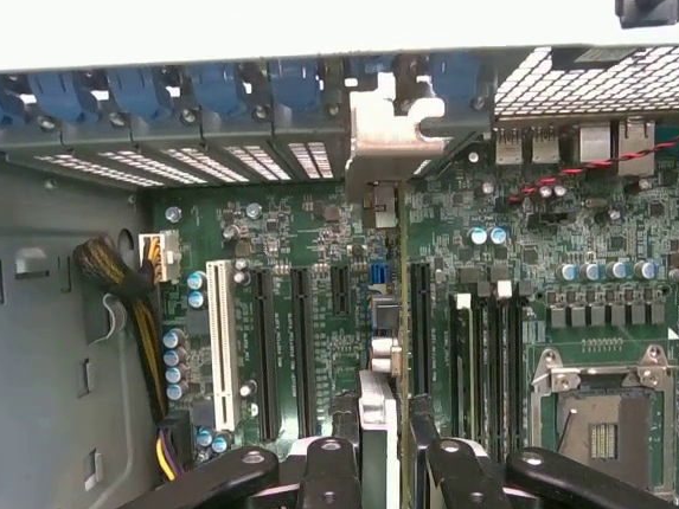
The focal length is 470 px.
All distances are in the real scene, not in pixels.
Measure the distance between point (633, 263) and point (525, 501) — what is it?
7.51 inches

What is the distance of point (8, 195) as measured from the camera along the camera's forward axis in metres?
0.15

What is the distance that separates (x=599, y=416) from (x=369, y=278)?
0.463 feet

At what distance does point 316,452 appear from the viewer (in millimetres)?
105

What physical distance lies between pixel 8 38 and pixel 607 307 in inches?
10.09

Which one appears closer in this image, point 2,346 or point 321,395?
point 2,346

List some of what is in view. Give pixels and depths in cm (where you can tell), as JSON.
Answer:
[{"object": "gpu", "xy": [380, 323]}, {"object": "green motherboard", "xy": [320, 229], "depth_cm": 24.1}]

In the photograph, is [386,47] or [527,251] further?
[527,251]

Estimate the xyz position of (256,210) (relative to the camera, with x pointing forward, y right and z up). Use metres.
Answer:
(0.240, -0.042, 0.022)

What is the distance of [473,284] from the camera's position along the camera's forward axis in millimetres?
236

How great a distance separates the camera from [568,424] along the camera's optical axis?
23.7 centimetres

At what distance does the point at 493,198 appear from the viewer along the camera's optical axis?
0.777 feet

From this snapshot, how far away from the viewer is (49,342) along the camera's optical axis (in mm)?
168

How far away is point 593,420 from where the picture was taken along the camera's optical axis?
0.777ft

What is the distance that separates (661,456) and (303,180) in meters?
0.24

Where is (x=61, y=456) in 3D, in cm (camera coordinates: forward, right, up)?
(17.0, -10.2, -7.4)

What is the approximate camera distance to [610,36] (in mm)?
90

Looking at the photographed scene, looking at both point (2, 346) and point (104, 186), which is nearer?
point (2, 346)
